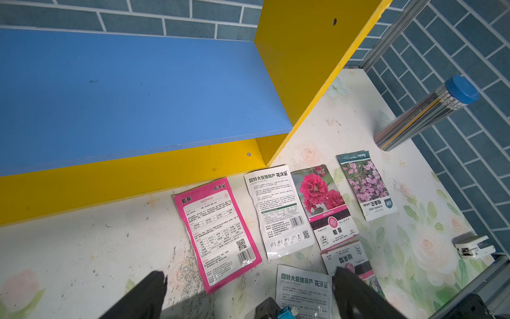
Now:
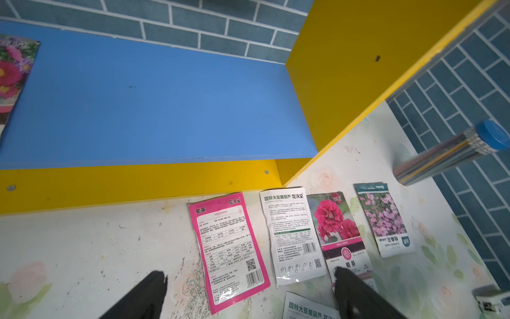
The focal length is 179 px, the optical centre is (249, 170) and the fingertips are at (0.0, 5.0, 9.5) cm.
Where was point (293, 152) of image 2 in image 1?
[268, 128]
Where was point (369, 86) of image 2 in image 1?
[329, 52]
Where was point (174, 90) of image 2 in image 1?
[139, 80]
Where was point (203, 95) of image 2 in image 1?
[170, 83]
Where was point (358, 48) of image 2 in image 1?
[317, 14]
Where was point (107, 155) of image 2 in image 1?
[74, 154]
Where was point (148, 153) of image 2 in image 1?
[117, 147]
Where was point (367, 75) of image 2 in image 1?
[327, 40]
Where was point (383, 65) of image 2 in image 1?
[340, 28]
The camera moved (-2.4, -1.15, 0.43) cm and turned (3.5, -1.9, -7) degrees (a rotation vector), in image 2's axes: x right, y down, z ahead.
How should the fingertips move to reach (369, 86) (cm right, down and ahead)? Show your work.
Same point in image 1: (329, 52)
Lens distortion: small
With the camera's turn undone = (329, 52) rotated by (-3.5, 1.9, 7) degrees = (346, 76)
Disparity in x = 346 - 369 = -23 px
Pixels from centre = 346 - 249 = 97 px
Depth = (focal length × move right - pixels from centre × move ahead) / disparity = (179 × (-2.4) - 97 × 0.43) / (-23) = (-429.6 - 41.71) / (-23) = -471.31 / (-23) = 20.5 cm
Right of the camera ≈ 13.8 cm
Down from the camera ≈ -9.0 cm
Offset = (right, down, depth) - fingertips = (13.8, -9.0, 20.5) - (0.0, 5.0, 9.5) = (13.8, -14.0, 11.0) cm
Between the fingers? no
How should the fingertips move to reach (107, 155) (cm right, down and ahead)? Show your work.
Same point in image 1: (74, 154)
Lens distortion: small
With the camera's turn undone = (74, 154) rotated by (-3.5, 1.9, 7) degrees = (89, 145)
Disparity in x = 89 - 107 = -18 px
Pixels from centre = 89 - 249 = -160 px
Depth = (focal length × move right - pixels from centre × move ahead) / disparity = (179 × (-2.4) - (-160) × 0.43) / (-18) = (-429.6 - (-68.8)) / (-18) = -360.8 / (-18) = 20.0 cm
Right of the camera = (x - centre x) × depth / focal length = (107 - 249) × 20.0 / 179 = -15.9 cm
Down from the camera = (y - centre y) × depth / focal length = (155 - 170) × 20.0 / 179 = -1.7 cm
Offset = (right, down, depth) - fingertips = (-15.9, -1.7, 20.0) - (0.0, 5.0, 9.5) = (-15.9, -6.7, 10.5) cm
Between the fingers? no
